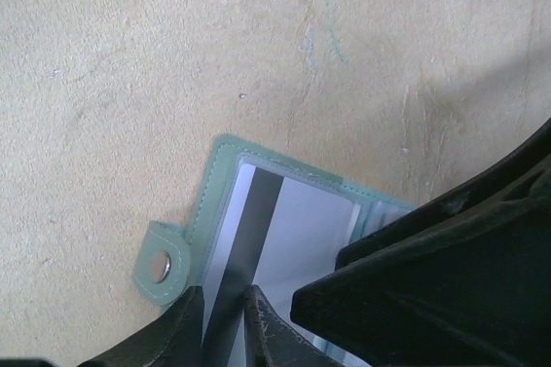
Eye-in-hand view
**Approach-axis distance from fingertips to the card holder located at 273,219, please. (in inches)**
1.1 in

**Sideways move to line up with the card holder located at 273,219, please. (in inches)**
right by 0.8 in

